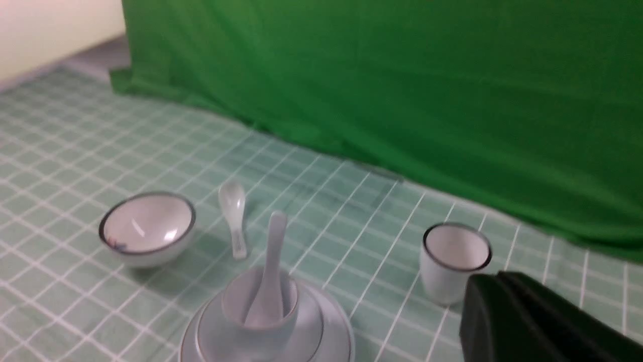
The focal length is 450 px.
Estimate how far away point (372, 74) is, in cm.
69.3
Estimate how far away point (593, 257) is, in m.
0.625
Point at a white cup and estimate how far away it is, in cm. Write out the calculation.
Position in the image: (456, 253)
Opposite edges: (425, 290), (471, 227)
Apparent span = sqrt((471 - 425)^2 + (290 - 227)^2) = 78 px
Actual span ≈ 9.3 cm
Distance = focal length * actual span / apparent span = 450 * 9.3 / 78 = 53.7 cm
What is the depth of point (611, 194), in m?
0.616
